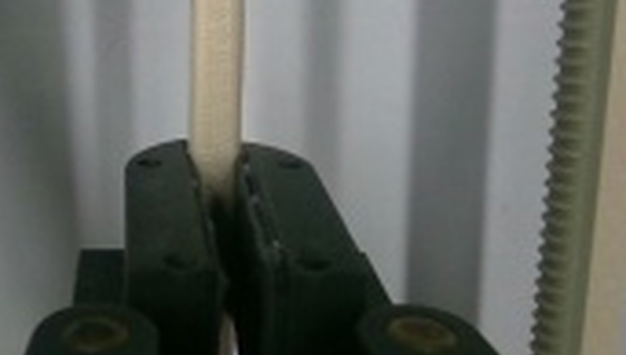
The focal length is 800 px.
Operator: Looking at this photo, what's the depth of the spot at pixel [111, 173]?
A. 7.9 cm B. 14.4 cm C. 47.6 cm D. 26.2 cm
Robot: B.
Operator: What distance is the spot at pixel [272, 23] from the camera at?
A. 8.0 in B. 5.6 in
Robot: B.
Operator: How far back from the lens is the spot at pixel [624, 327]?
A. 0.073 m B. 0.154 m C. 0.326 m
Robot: B.
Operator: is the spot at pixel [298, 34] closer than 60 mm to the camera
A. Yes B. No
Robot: B.
